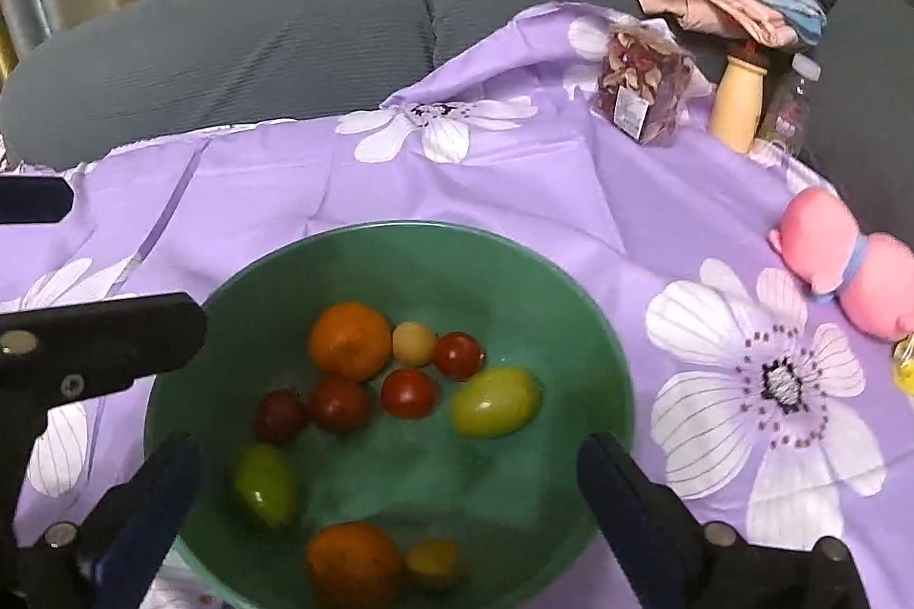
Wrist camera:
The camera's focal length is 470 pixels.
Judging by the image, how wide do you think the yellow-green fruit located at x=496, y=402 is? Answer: 4.7 cm
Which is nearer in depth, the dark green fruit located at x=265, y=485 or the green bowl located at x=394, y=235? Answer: The dark green fruit
